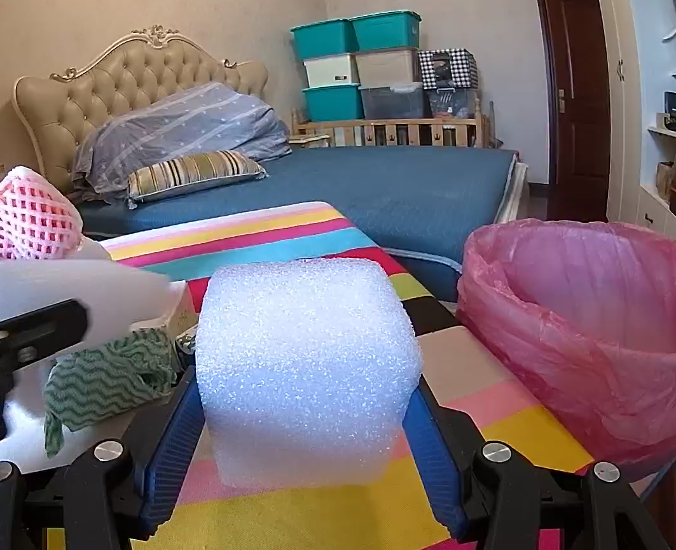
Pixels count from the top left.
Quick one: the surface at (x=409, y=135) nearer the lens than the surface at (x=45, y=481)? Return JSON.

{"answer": false}

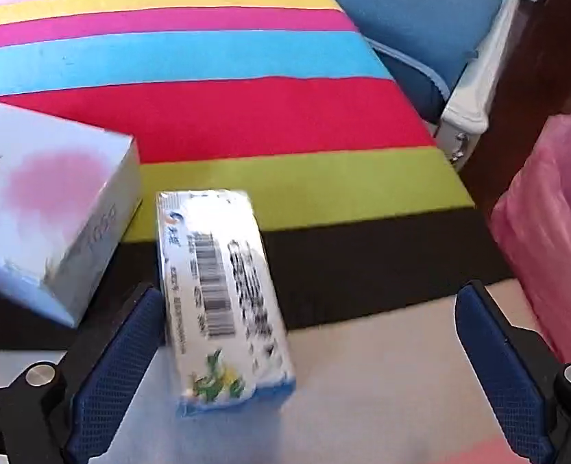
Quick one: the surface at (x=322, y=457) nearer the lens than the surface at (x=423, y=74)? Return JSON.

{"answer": true}

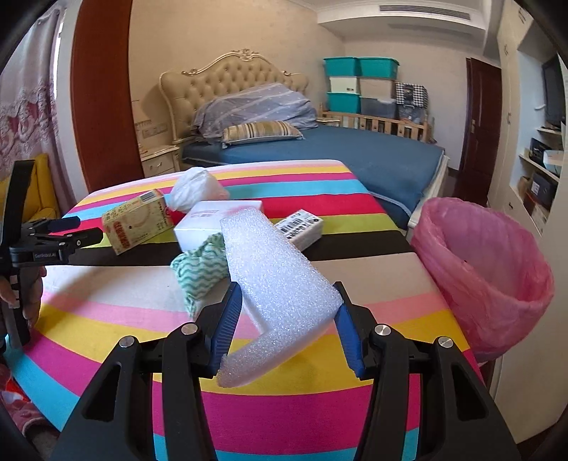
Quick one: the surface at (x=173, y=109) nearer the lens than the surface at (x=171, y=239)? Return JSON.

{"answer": false}

